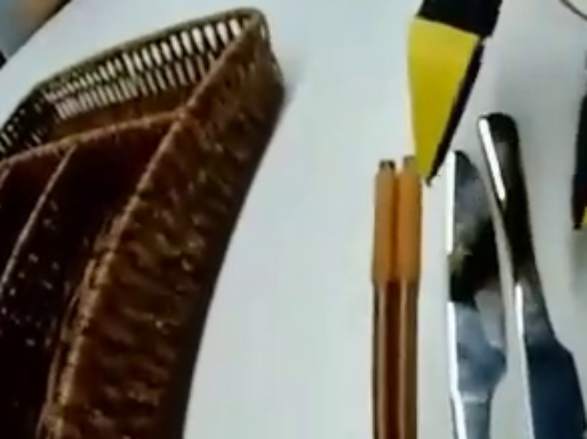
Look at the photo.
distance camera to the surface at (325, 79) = 24.6 centimetres
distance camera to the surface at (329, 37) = 28.2 centimetres
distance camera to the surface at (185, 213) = 16.8 centimetres
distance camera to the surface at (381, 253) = 15.4 centimetres
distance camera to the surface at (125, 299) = 13.5 centimetres
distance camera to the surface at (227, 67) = 19.1 centimetres
